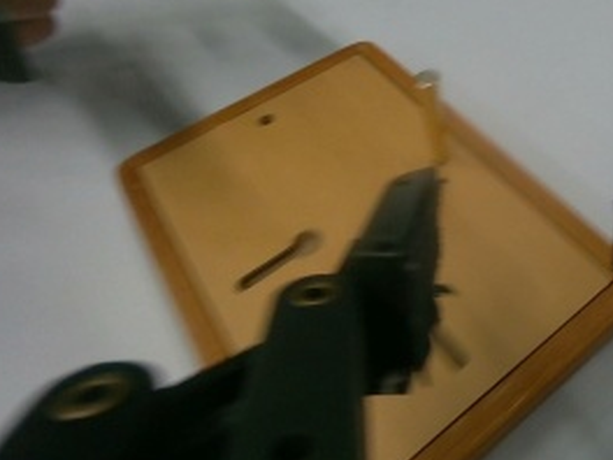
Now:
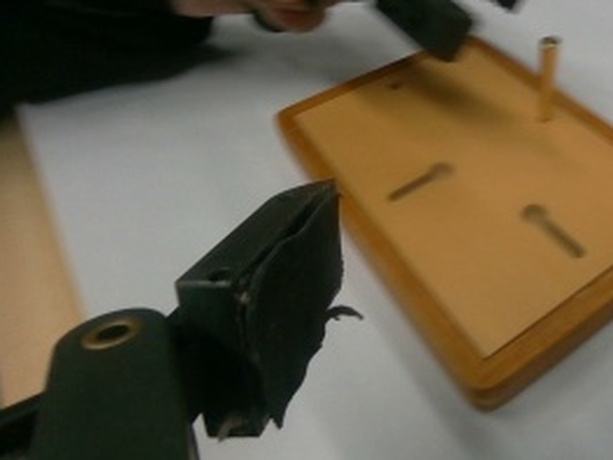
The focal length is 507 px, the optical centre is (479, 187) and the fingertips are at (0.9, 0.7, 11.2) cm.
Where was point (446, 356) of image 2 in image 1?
out of view
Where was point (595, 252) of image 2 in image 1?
[481, 358]
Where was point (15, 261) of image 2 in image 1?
out of view
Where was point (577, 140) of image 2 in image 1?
[475, 190]
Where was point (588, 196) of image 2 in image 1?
[481, 274]
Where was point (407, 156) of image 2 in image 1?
[269, 223]
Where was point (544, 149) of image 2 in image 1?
[433, 206]
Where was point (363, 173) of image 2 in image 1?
[212, 249]
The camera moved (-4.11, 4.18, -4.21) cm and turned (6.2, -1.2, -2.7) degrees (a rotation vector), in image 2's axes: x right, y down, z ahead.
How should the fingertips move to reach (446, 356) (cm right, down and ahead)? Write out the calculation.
Same point in image 1: out of view, so can't triangulate
Depth ≈ 15.8 cm
Right of the camera = (x − centre x) × depth / focal length = (446 − 479) × 15.8 / 507 = -1.0 cm
Down from the camera = (y − centre y) × depth / focal length = (356 − 187) × 15.8 / 507 = 5.3 cm
Offset = (right, down, depth) − fingertips = (-1.0, 5.3, 15.8) − (0.9, 0.7, 11.2) = (-1.9, 4.6, 4.6) cm
Between the fingers? no
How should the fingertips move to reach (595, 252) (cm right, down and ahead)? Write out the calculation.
Same point in image 1: (481, 358)
Lens distortion: small
Corrected for the turn = (481, 358) rotated by (-6.2, 1.2, 2.7) degrees = (482, 422)
Parallax in y = 422 − 252 = 170 px
Pixels from centre = 422 − 187 = 235 px
Depth = (focal length × move down − pixels from centre × move ahead) / parallax = (507 × 4.18 − 235 × (-4.21)) / 170 = (2119.26 − (-989.35)) / 170 = 3108.61 / 170 = 18.3 cm
Right of the camera = (x − centre x) × depth / focal length = (595 − 479) × 18.3 / 507 = 4.2 cm
Down from the camera = (y − centre y) × depth / focal length = (252 − 187) × 18.3 / 507 = 2.3 cm
Offset = (right, down, depth) − fingertips = (4.2, 2.3, 18.3) − (0.9, 0.7, 11.2) = (3.3, 1.6, 7.1) cm
Between the fingers? no
